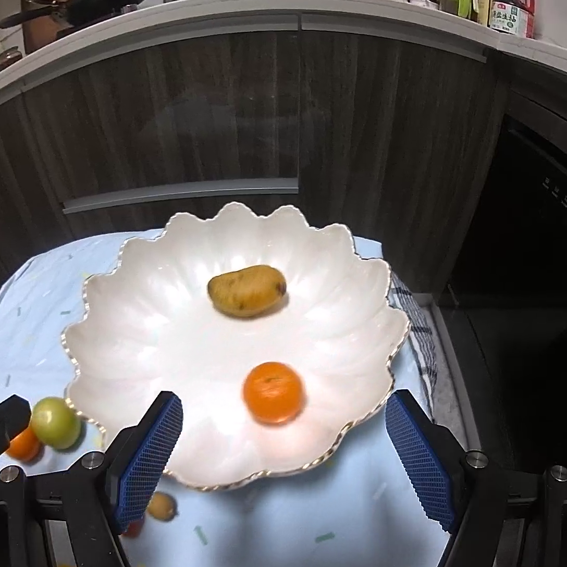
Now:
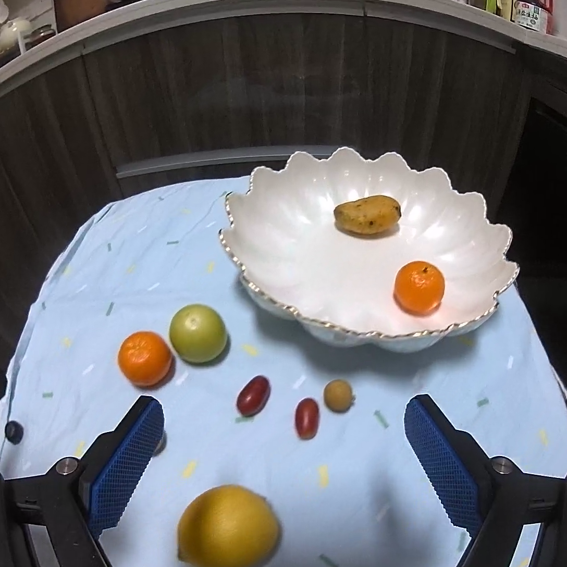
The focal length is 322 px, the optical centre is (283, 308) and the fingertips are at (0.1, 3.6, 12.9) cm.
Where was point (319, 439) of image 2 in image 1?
[141, 540]
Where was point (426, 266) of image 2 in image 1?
[280, 370]
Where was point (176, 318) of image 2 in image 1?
[35, 409]
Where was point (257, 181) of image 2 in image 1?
[127, 254]
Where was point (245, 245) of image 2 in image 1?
[100, 335]
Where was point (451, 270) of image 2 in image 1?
[328, 365]
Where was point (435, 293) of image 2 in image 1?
[290, 403]
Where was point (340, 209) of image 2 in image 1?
[212, 285]
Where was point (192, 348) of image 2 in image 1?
[46, 439]
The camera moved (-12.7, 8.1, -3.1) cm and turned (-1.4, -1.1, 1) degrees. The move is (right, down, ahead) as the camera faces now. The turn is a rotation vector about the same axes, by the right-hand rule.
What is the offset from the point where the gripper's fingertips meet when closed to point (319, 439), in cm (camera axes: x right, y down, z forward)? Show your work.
Same point in image 1: (141, 540)
Lens distortion: too large to triangulate
Estimated depth: about 21.7 cm
Right of the camera: about 2.6 cm
Down from the camera: about 9.4 cm
Offset = (right, down, depth) - fingertips = (2.6, 9.4, 21.7) - (0.1, 3.6, 12.9) = (2.5, 5.8, 8.8) cm
Between the fingers? no
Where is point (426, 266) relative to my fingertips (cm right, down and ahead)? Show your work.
Same point in image 1: (280, 370)
Lens distortion: too large to triangulate
Estimated depth: about 26.0 cm
Right of the camera: about 12.5 cm
Down from the camera: about -3.6 cm
Offset = (right, down, depth) - fingertips = (12.5, -3.6, 26.0) - (0.1, 3.6, 12.9) = (12.4, -7.2, 13.1) cm
Between the fingers? no
